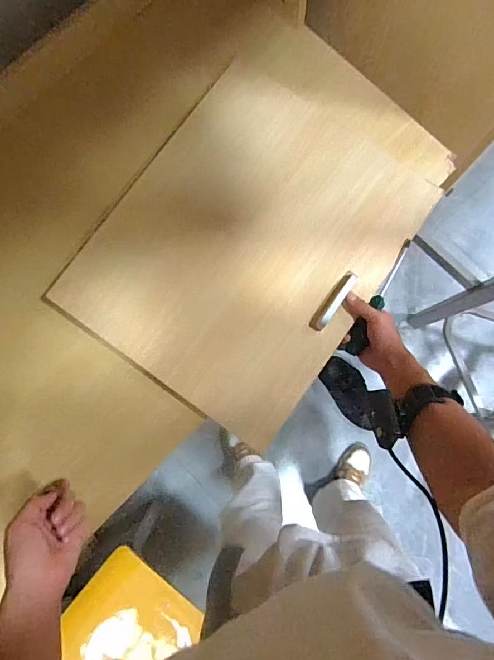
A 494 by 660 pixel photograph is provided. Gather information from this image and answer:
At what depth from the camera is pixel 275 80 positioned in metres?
0.661

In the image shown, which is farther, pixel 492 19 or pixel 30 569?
pixel 492 19

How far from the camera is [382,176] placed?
643 millimetres

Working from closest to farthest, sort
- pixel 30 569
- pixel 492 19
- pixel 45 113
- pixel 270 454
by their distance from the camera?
pixel 30 569, pixel 492 19, pixel 45 113, pixel 270 454

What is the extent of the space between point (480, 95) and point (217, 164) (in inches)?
17.06

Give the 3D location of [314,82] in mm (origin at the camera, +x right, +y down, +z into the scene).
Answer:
(110, -405, 667)

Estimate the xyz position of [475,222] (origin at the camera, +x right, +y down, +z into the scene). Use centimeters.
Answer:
(78.4, -36.8, 138.0)

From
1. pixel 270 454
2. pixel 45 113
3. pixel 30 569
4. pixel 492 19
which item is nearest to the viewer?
pixel 30 569

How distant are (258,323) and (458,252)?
1040 millimetres

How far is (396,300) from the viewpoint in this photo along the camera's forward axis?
1367 millimetres

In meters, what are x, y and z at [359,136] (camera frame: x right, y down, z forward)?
(0.181, -0.310, 0.651)

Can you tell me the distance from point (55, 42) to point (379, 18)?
0.541 metres

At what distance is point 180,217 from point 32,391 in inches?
14.05

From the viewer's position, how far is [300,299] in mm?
621

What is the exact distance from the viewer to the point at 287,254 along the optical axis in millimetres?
636

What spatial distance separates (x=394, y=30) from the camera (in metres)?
0.668

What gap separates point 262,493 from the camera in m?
1.093

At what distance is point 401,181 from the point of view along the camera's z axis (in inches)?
25.21

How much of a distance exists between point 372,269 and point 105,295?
41.4 cm

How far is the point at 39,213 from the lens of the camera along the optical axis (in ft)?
2.612

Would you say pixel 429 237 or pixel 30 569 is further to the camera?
pixel 429 237

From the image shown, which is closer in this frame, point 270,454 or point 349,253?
point 349,253

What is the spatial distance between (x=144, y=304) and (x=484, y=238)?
4.100ft
